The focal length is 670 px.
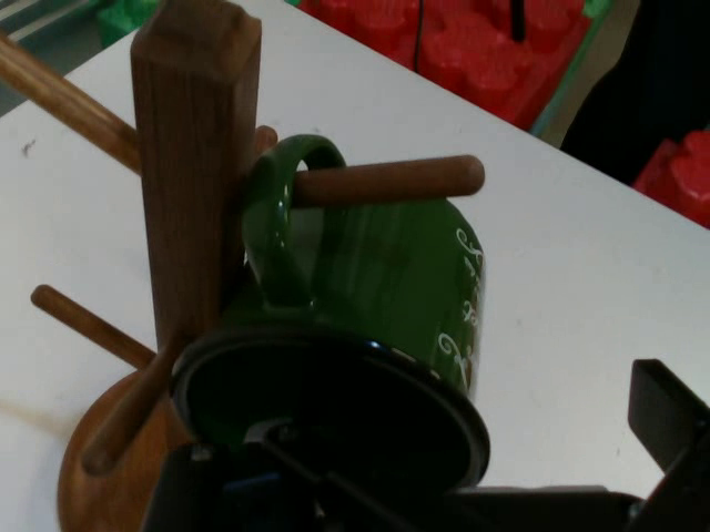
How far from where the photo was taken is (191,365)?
0.18 m

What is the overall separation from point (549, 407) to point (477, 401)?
52 mm

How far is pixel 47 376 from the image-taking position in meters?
0.42

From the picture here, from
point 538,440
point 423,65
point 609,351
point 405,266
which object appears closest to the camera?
point 405,266

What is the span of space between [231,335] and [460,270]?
0.07 m

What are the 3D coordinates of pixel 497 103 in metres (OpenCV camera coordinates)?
(0.167, -0.191, 0.794)

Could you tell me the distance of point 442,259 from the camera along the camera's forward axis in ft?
0.63

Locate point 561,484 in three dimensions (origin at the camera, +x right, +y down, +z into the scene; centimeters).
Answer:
(13.3, 14.3, 43.8)

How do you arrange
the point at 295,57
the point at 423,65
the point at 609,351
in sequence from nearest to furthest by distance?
the point at 609,351
the point at 295,57
the point at 423,65

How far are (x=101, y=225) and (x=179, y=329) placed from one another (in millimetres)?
321

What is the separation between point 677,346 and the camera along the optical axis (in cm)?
52.3

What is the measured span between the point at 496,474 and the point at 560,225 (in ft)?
0.78

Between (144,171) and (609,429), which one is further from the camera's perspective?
(609,429)

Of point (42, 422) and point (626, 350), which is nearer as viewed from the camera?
point (42, 422)

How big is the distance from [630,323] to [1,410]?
1.461 ft

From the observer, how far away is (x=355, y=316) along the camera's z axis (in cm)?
16.7

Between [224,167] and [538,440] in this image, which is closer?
[224,167]

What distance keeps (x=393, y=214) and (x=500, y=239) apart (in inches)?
15.03

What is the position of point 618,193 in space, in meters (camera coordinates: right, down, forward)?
(0.239, -0.066, 0.616)

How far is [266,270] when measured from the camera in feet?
0.53

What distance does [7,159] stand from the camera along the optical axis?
0.52 meters

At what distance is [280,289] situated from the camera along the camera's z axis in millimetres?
164

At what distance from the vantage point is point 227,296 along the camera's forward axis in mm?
193
